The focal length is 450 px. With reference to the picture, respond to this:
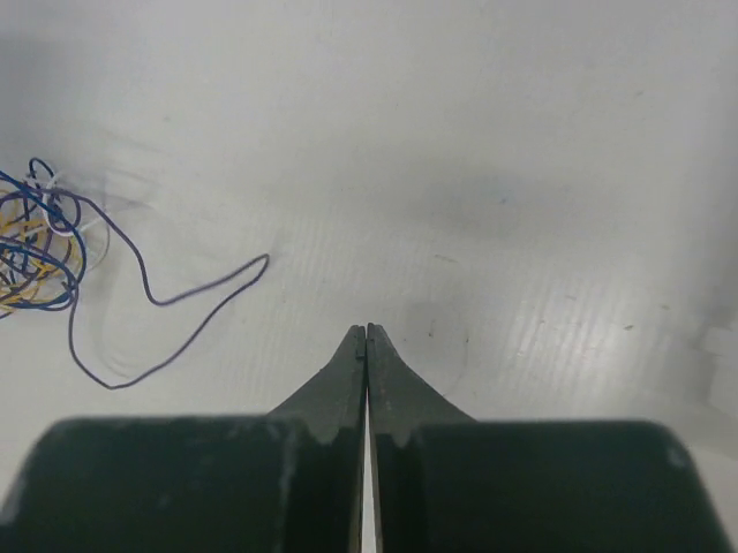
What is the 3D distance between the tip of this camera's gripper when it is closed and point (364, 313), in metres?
0.069

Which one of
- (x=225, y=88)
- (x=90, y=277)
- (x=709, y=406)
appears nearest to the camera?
(x=709, y=406)

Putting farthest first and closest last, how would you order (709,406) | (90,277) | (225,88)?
(90,277) → (225,88) → (709,406)

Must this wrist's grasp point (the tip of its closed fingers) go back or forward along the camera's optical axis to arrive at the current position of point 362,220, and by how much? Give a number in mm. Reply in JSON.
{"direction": "forward", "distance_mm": 69}

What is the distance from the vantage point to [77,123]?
25.8cm

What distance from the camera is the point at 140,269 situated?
24.8 centimetres

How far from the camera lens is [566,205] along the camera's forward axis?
0.648 feet

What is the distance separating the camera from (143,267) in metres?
0.248

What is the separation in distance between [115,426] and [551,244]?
0.195m

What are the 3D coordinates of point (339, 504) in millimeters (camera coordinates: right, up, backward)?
(-4, -26, -52)

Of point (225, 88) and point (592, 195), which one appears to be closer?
point (592, 195)

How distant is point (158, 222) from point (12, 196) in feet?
0.321

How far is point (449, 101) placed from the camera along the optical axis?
20.9cm

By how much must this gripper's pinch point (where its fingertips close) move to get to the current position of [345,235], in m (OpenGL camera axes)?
(-0.011, 0.041, -0.071)

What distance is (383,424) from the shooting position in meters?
0.072

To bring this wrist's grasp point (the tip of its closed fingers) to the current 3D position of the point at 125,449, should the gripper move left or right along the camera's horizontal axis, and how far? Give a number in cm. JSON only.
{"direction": "left", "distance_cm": 1.6}

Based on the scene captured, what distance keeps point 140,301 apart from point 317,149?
0.130 meters

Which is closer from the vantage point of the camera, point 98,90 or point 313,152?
point 313,152

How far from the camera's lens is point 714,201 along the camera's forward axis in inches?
7.25

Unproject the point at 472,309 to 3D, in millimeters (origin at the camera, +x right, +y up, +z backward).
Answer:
(47, -12, -207)

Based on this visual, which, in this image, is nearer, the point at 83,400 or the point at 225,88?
the point at 225,88

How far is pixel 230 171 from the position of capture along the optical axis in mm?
235

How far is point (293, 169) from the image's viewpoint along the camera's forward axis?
0.227 meters

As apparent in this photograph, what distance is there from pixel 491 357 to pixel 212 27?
0.731ft

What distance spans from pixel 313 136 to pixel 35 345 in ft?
0.683

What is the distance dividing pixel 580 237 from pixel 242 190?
0.542ft

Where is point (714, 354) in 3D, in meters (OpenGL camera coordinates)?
(0.142, -0.030, -0.184)
